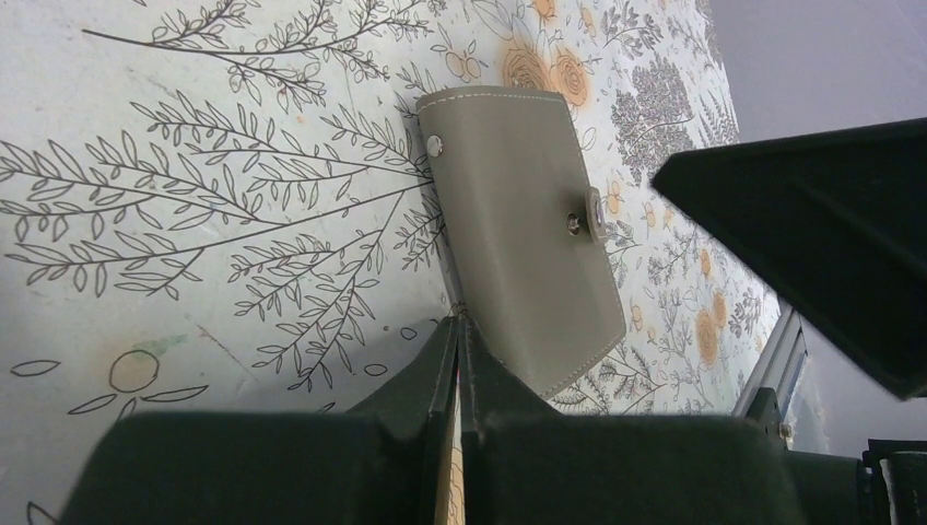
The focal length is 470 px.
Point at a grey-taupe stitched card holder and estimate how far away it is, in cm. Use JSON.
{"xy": [519, 199], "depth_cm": 15.7}
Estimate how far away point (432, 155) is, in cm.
14.6
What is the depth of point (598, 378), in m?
0.215
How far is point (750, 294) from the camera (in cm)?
41.9
